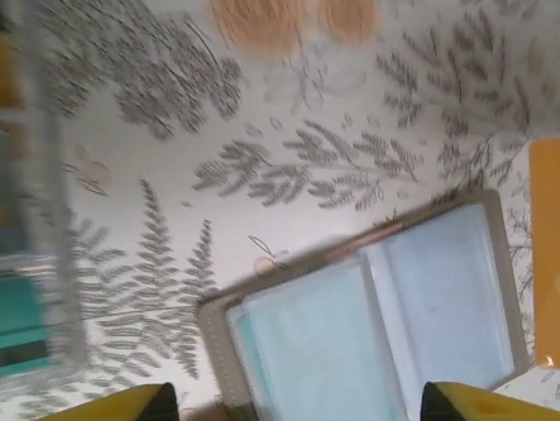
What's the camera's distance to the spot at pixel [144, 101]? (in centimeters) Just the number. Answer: 18.0
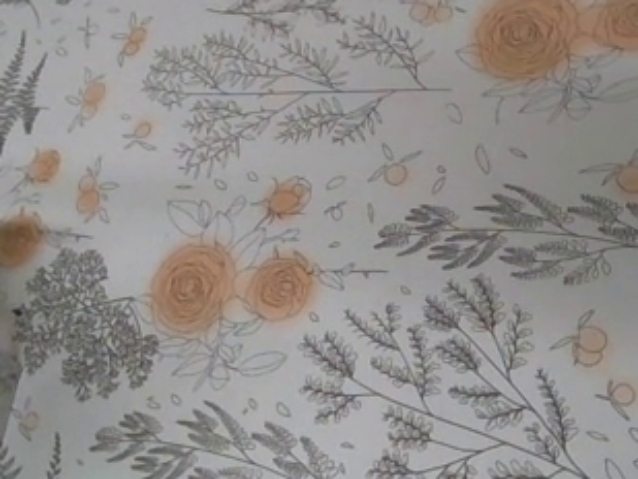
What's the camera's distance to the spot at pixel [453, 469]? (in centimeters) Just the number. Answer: 27.6
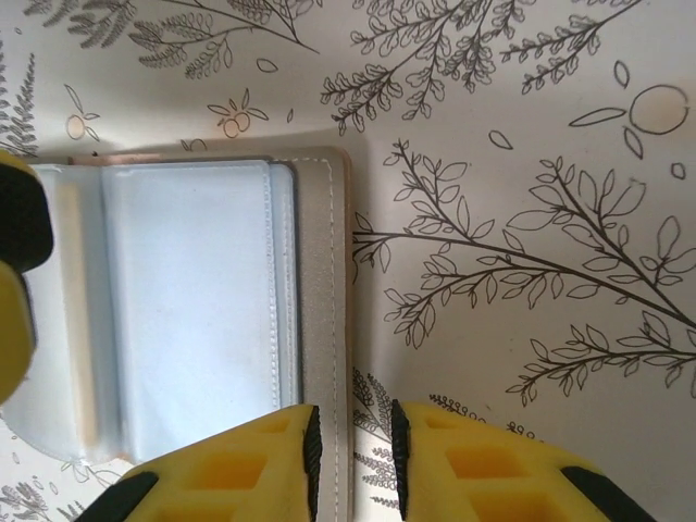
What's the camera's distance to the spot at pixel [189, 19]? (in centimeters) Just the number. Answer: 11.5
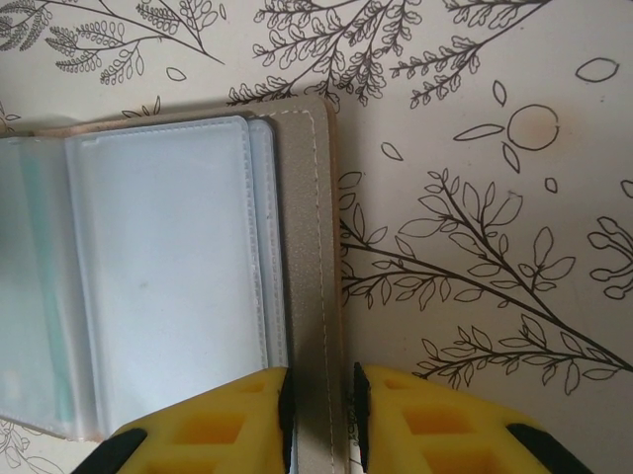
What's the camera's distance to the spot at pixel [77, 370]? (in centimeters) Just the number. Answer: 12.1
